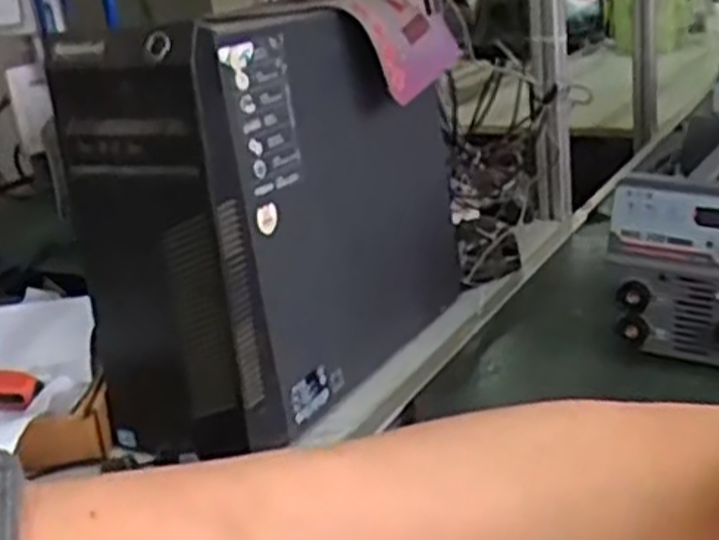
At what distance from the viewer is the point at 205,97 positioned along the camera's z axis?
725mm

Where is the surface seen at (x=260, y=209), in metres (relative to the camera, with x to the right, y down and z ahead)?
(-0.083, -0.051, 0.791)

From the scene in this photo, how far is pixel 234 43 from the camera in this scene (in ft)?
2.454

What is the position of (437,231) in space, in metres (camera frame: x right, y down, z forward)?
(0.091, -0.044, 1.074)

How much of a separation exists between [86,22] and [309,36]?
1.404 ft

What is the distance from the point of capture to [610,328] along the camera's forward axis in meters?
0.906

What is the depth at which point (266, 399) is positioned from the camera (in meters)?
0.817

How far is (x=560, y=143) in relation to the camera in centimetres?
130.3

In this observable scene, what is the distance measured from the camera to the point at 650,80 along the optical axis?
1721 mm

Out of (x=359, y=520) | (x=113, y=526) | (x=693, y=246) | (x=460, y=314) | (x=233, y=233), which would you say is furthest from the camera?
(x=460, y=314)

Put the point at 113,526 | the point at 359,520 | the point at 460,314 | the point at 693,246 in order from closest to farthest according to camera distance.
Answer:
the point at 113,526
the point at 359,520
the point at 693,246
the point at 460,314

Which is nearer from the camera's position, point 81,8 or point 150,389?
point 150,389

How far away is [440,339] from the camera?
1.036 metres

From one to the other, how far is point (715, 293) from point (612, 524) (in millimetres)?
641

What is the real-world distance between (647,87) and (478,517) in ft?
5.369

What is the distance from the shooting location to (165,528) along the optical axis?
0.217 metres

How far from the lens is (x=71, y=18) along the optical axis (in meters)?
1.175

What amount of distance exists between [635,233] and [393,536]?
0.688 meters

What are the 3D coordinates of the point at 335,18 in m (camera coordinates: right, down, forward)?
(-0.022, -0.238, 0.882)

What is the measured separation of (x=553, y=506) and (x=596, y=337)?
684mm

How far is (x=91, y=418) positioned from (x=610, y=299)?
19.75 inches

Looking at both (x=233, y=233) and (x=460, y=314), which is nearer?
(x=233, y=233)

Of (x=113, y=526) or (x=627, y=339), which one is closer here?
(x=113, y=526)
